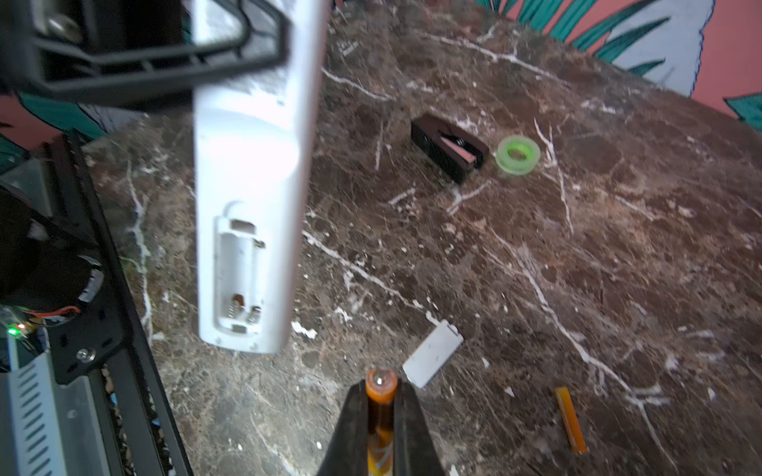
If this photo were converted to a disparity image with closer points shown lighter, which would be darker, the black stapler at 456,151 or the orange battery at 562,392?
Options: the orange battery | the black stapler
the black stapler
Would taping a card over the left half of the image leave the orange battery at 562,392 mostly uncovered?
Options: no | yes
yes
